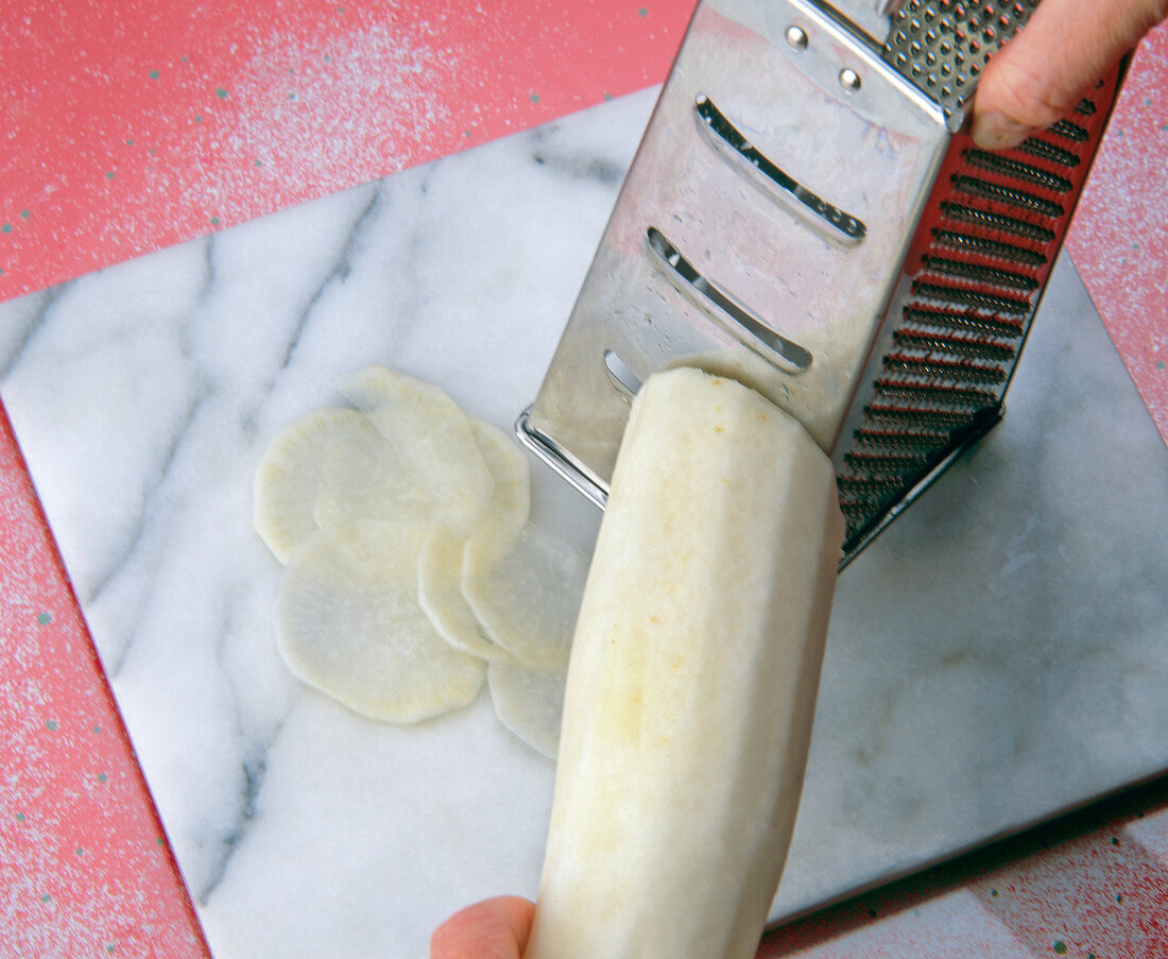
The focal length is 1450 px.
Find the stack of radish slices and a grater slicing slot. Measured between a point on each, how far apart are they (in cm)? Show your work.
Stack of radish slices: pixel (416, 560), depth ≈ 41.9 cm
Grater slicing slot: pixel (775, 176), depth ≈ 32.4 cm
Difference in the image plane ≈ 12.9 cm
Depth difference = 41.9 - 32.4 = 9.5 cm
Straight-line distance = √(difference in the image plane² + depth difference²) = √(12.9² + 9.5²) = 16.0 cm
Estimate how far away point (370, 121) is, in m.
0.536
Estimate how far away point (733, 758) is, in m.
0.327
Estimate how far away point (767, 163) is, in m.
0.325
